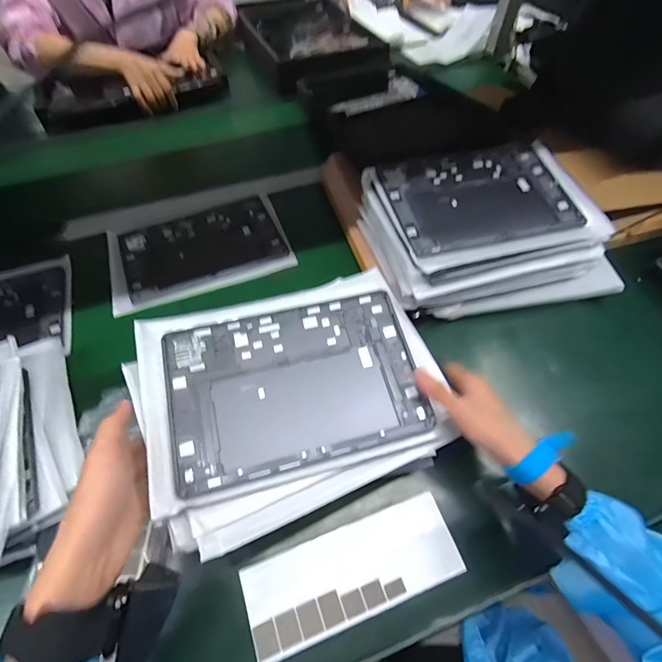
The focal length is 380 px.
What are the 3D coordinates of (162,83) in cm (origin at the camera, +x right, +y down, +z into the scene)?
(-37.1, -54.5, 83.5)

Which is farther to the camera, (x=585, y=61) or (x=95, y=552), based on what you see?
(x=585, y=61)

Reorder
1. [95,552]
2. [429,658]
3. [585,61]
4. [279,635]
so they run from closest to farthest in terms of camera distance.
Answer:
[95,552] → [279,635] → [429,658] → [585,61]

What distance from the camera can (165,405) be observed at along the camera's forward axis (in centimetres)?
37.4

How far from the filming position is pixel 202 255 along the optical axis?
25.03 inches

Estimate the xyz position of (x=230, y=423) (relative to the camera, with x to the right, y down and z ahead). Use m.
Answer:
(-0.100, 0.091, 0.375)

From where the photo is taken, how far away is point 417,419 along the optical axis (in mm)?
389

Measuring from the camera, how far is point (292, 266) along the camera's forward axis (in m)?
0.615

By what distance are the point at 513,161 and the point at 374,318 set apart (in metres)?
0.360

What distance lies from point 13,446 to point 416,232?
0.514 m

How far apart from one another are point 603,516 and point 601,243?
369mm

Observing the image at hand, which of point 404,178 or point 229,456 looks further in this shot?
point 404,178

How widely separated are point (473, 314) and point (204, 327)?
14.40 inches

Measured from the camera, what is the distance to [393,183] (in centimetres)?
53.0

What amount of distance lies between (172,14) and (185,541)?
1.300 metres

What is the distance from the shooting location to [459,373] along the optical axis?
41.6cm

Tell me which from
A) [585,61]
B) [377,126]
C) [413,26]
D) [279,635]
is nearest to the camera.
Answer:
[279,635]

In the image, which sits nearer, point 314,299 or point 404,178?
point 314,299

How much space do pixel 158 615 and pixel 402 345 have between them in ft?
1.034

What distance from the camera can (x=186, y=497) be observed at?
34.0cm

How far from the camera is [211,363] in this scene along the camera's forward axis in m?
0.398

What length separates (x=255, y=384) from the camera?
0.394 meters

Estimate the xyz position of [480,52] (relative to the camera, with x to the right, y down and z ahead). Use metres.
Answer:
(0.408, -0.761, 1.036)
